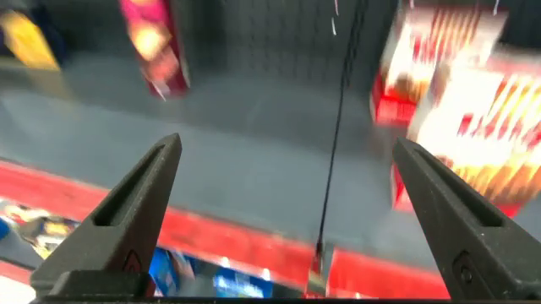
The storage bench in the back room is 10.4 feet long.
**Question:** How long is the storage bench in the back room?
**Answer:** The storage bench is 10.4 feet long.

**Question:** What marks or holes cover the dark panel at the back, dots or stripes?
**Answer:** Dots

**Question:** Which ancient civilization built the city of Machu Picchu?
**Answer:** The Inca

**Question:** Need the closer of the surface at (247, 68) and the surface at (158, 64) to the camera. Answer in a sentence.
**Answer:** Comparing the surface at (247, 68) and the surface at (158, 64), the smaller distance from the camera belongs to the surface at (158, 64).

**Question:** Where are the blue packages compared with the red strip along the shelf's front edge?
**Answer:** Below the red strip

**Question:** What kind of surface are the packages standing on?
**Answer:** A grey store shelf

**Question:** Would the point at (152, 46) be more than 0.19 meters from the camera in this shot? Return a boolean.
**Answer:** true

